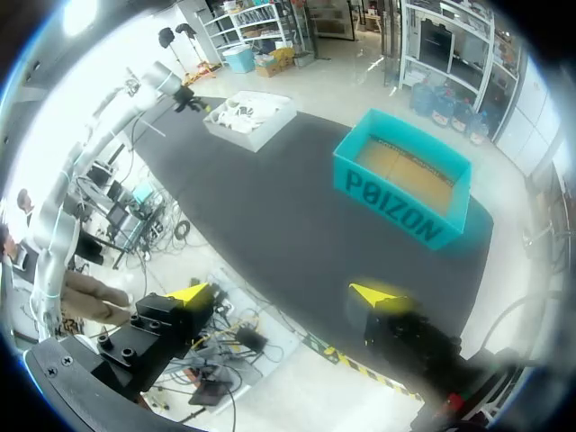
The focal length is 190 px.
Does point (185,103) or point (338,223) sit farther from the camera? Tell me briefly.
That's point (185,103).
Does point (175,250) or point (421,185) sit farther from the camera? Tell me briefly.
That's point (175,250).
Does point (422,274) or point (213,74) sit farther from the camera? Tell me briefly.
That's point (213,74).
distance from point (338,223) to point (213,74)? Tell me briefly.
Straight line: 5111 millimeters.
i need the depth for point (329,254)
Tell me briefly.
Around 520 millimeters.
